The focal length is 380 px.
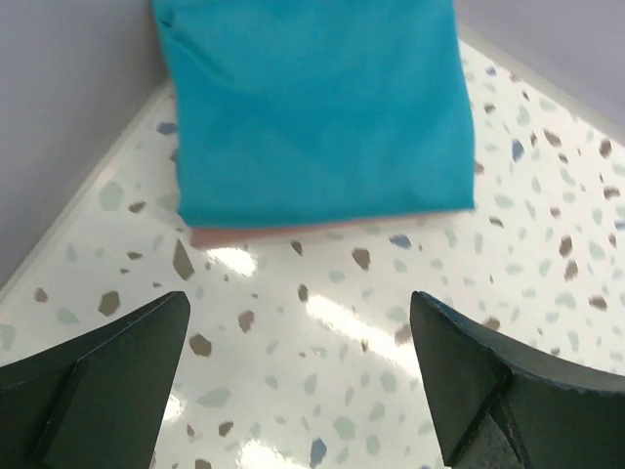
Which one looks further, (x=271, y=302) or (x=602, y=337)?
(x=602, y=337)

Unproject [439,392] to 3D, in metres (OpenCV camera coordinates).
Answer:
(0.037, 0.047, 0.114)

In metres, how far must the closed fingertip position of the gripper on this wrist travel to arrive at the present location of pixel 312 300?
0.166

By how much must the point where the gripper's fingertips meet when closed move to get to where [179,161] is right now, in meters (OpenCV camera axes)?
(-0.081, -0.073, 0.094)

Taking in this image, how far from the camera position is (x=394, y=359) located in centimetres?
31.5

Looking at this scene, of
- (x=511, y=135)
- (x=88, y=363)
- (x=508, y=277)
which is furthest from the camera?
(x=511, y=135)

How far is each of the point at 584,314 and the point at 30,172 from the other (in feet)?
1.540

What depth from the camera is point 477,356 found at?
0.089m

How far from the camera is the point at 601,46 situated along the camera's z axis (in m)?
0.345

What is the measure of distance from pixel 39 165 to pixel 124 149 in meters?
0.062

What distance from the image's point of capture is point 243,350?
0.973ft

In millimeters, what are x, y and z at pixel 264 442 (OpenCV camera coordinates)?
(-42, 156, 288)

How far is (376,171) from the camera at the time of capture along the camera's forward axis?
0.269 meters

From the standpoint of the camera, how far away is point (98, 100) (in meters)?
0.280

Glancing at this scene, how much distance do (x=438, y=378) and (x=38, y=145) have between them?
11.17 inches

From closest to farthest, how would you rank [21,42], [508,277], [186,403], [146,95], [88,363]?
1. [88,363]
2. [21,42]
3. [186,403]
4. [146,95]
5. [508,277]

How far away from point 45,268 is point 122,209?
0.228ft

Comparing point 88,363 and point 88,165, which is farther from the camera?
point 88,165

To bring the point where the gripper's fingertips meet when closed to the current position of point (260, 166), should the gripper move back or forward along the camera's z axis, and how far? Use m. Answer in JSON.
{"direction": "forward", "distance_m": 0.104}

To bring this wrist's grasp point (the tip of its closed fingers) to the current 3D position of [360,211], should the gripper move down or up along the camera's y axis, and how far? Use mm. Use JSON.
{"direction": "up", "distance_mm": 43}

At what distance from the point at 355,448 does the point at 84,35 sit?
350 mm

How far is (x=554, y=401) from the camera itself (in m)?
0.061

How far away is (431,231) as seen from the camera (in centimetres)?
33.9

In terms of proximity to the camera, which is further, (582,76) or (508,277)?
(582,76)

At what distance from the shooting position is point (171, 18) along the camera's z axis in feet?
0.873

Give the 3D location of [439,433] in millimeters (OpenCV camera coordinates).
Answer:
(37, 59, 114)

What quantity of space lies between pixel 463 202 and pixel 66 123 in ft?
0.965
